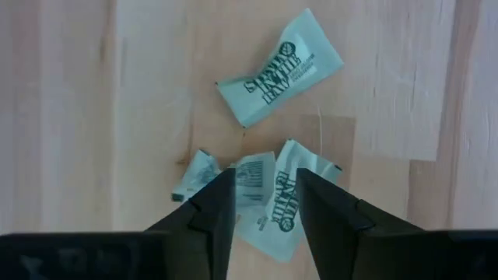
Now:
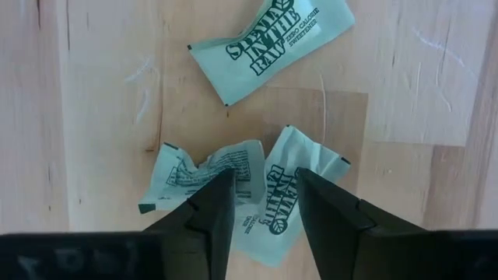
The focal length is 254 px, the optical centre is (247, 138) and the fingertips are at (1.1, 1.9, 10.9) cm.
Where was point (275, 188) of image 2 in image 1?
[282, 191]
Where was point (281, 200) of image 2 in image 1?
[288, 201]
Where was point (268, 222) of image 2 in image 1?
[278, 220]
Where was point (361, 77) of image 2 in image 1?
[349, 105]
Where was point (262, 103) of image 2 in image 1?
[271, 126]
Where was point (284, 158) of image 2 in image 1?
[288, 165]
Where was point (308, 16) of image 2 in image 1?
[307, 60]
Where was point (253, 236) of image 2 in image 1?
[265, 232]
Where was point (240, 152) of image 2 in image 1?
[254, 164]
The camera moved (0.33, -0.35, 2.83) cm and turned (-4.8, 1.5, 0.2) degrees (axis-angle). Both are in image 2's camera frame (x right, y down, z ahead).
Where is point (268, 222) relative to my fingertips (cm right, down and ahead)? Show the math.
Same point in image 1: (278, 220)
Lens distortion: small
Without the rotation = (278, 220) rotated by (4.8, -1.5, -0.2) degrees = (271, 197)
Parallax in y = 197 - 222 = -25 px
Pixels from centre = 197 - 138 = 59 px
Depth = (focal length · move down - pixels from centre · move ahead) / parallax = (254 · (-0.35) - 59 · 2.83) / (-25) = (-88.9 - 166.97) / (-25) = -255.87 / (-25) = 10.2 cm
Right of the camera = (x - centre x) · depth / focal length = (268 - 247) · 10.2 / 254 = 0.8 cm
Down from the camera = (y - centre y) · depth / focal length = (222 - 138) · 10.2 / 254 = 3.4 cm
From the fingertips = (right, down, depth) - fingertips = (0.8, 3.4, 10.2) - (1.1, 1.9, 10.9) = (-0.3, 1.5, -0.7) cm
If I closed now, would that point be between the fingertips? maybe
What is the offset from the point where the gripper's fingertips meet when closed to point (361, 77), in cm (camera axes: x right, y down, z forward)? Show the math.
Same point in image 1: (349, 105)
Lens distortion: small
Without the rotation = (349, 105) rotated by (4.8, -1.5, -0.2) degrees = (343, 83)
Parallax in x = 343 - 361 = -18 px
Pixels from centre = 343 - 247 = 96 px
Depth = (focal length · move right - pixels from centre · move ahead) / parallax = (254 · 0.33 - 96 · 2.83) / (-18) = (83.82 - 271.68) / (-18) = -187.86 / (-18) = 10.4 cm
Right of the camera = (x - centre x) · depth / focal length = (361 - 247) · 10.4 / 254 = 4.7 cm
Down from the camera = (y - centre y) · depth / focal length = (77 - 138) · 10.4 / 254 = -2.5 cm
From the fingertips = (right, down, depth) - fingertips = (4.7, -2.5, 10.4) - (1.1, 1.9, 10.9) = (3.6, -4.4, -0.5) cm
If I closed now, would that point be between the fingertips? no
